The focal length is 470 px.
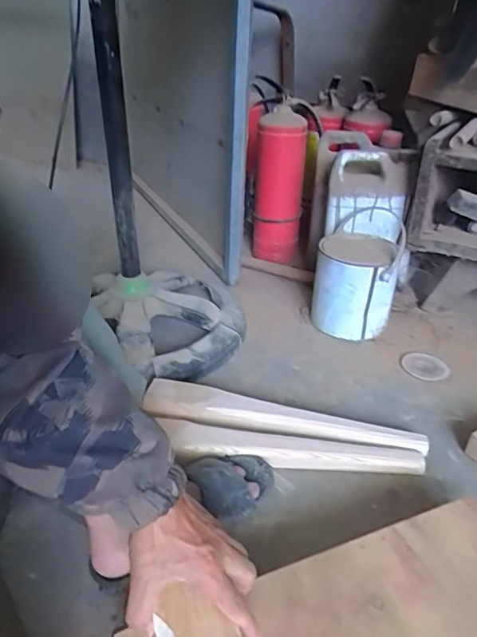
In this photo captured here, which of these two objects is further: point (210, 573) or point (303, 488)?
point (303, 488)

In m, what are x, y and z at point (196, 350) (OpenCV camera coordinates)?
(-0.081, 0.062, 0.913)

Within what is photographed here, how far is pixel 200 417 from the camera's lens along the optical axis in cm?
76.3

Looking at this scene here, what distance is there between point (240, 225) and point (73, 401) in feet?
2.67

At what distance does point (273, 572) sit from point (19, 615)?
0.966 ft

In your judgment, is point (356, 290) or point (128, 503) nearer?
point (128, 503)

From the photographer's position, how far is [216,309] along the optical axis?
3.359ft

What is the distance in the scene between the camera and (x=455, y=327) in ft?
3.48

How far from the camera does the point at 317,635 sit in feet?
1.51

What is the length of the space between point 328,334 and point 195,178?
642 millimetres

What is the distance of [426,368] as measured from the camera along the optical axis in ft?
3.10

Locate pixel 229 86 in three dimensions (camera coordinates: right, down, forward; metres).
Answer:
(-0.020, -0.501, 1.023)

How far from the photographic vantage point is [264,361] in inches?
38.21

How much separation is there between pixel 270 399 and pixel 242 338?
21.4 centimetres

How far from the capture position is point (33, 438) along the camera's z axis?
367 millimetres

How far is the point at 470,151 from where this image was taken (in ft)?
2.91

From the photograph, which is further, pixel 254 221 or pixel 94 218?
pixel 94 218

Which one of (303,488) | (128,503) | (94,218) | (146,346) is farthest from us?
(94,218)

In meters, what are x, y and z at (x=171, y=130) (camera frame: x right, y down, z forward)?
(-0.199, -0.563, 1.418)

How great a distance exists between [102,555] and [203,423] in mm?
254

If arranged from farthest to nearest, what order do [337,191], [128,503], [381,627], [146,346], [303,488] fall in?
[337,191]
[146,346]
[303,488]
[381,627]
[128,503]

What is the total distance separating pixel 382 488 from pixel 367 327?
39.5 cm

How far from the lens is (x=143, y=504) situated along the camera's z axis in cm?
40.4
